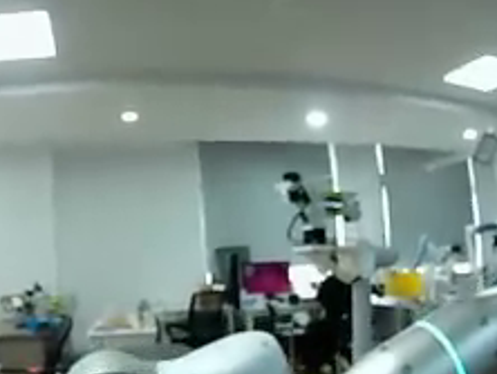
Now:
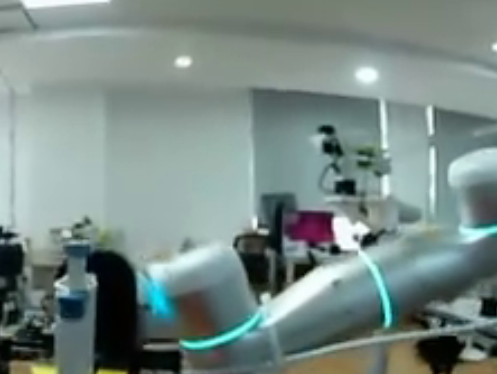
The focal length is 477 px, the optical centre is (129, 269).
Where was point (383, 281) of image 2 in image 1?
[459, 357]
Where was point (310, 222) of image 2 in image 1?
[265, 274]
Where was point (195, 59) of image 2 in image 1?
[142, 113]
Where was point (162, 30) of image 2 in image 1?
[108, 84]
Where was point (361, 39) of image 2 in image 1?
[310, 81]
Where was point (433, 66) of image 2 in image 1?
[383, 103]
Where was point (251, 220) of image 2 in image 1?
[206, 276]
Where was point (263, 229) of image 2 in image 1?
[218, 284]
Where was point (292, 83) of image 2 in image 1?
[240, 134]
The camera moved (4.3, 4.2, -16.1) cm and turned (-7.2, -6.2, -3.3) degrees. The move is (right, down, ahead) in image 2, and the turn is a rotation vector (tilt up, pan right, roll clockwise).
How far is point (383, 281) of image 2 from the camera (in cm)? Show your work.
In image 1: (459, 357)
Lens distortion: too large to triangulate
Depth ≈ 49.4 cm
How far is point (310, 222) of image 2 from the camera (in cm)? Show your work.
In image 1: (265, 274)
Lens distortion: too large to triangulate
Depth ≈ 494.2 cm
